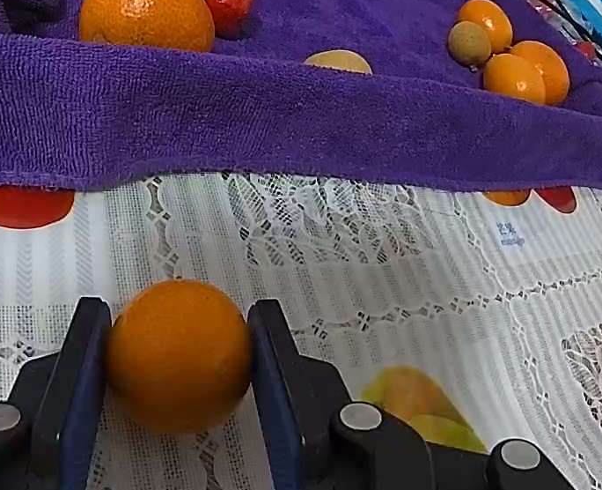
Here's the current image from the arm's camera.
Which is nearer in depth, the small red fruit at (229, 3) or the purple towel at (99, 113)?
purple towel
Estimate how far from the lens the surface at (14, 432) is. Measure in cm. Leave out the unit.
6.9
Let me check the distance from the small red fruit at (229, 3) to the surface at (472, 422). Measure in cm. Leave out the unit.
17.0
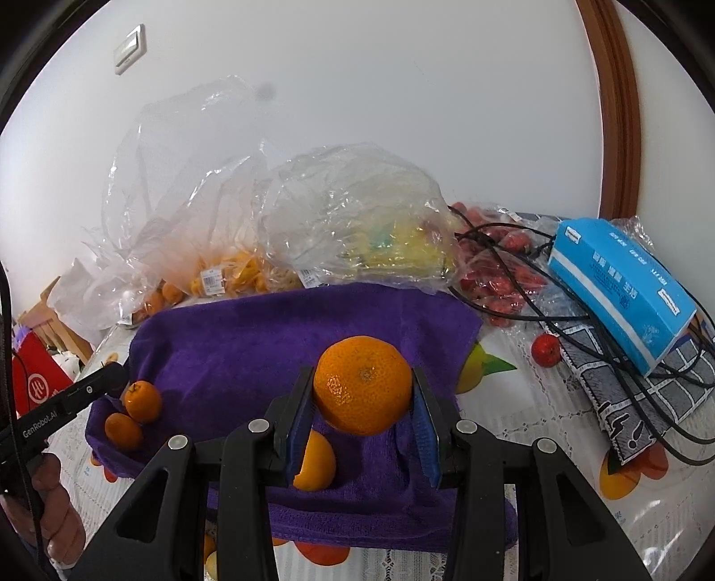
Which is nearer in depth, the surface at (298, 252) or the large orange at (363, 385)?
large orange at (363, 385)
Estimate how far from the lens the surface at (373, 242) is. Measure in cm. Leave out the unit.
23.7
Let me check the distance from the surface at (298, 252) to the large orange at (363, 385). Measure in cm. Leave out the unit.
21.0
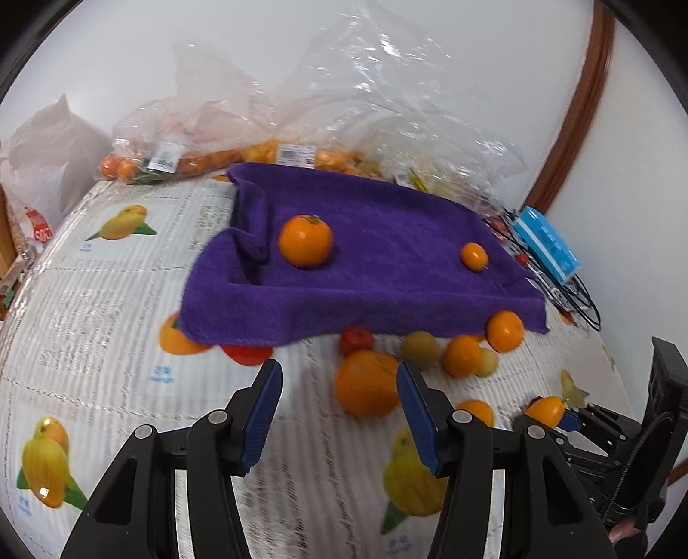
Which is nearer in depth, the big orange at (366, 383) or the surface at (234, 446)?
surface at (234, 446)
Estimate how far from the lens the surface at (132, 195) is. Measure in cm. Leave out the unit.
23.4
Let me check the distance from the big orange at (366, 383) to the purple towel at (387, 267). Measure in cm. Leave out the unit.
14.2
